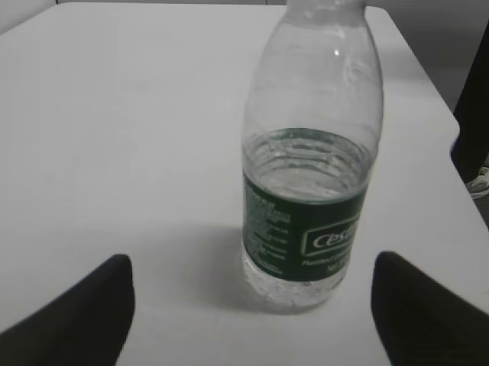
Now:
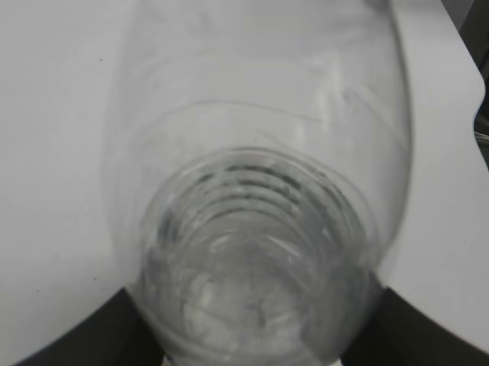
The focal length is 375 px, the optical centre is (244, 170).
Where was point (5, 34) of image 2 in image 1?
[103, 90]
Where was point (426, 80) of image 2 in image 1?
[415, 124]
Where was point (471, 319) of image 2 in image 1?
[449, 263]
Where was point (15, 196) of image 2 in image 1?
[121, 185]
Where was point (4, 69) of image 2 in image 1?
[105, 111]
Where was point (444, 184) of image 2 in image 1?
[428, 186]
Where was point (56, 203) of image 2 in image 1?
[150, 190]
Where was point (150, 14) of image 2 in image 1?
[207, 80]
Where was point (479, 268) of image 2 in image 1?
[454, 235]
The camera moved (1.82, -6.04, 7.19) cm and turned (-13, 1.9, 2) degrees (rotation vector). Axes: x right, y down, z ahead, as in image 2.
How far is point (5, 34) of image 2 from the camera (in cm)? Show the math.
In image 1: (103, 90)
Lens distortion: small
With the camera's turn undone = (103, 90) rotated by (13, -1.9, -2) degrees = (72, -1)
Shift in x = 72 - 5 = 67 px
Pixels from centre = 72 - 244 = -172 px
Depth = (focal length × move right - pixels from centre × move ahead) / shift = (375 × 1.82 - (-172) × 7.19) / 67 = (682.5 - (-1236.68)) / 67 = 1919.18 / 67 = 28.6 cm
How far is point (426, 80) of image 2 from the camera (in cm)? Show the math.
In image 1: (415, 124)
Lens distortion: small
With the camera's turn undone = (415, 124) rotated by (13, -1.9, -2) degrees = (406, 29)
Shift in y = 29 - 80 = -51 px
Pixels from centre = 29 - 170 = -141 px
Depth = (focal length × move down - pixels from centre × move ahead) / shift = (375 × (-6.04) - (-141) × 7.19) / (-51) = (-2265 - (-1013.79)) / (-51) = -1251.21 / (-51) = 24.5 cm
